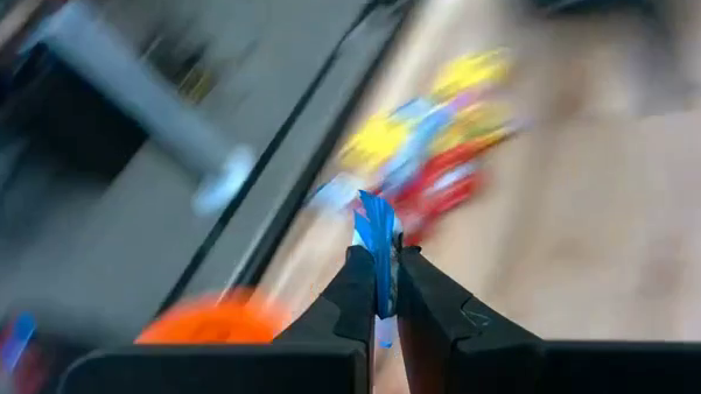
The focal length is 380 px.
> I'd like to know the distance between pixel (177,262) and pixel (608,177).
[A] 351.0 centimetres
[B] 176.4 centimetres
B
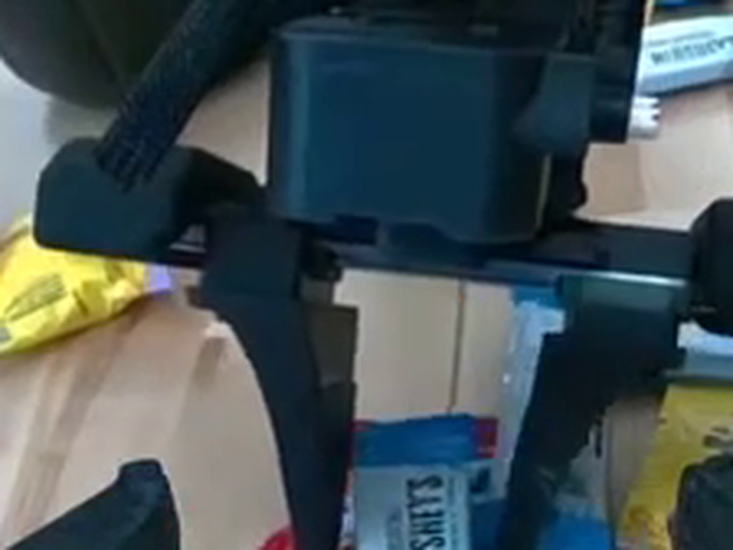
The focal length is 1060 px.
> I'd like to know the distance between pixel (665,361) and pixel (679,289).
1.5 centimetres
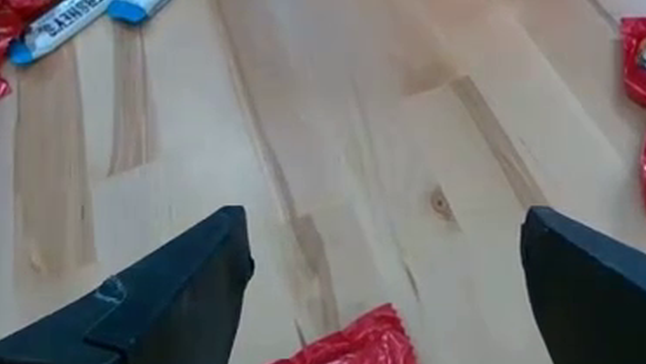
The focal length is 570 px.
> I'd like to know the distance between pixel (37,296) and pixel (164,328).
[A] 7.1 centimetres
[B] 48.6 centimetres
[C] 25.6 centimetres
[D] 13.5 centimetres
C
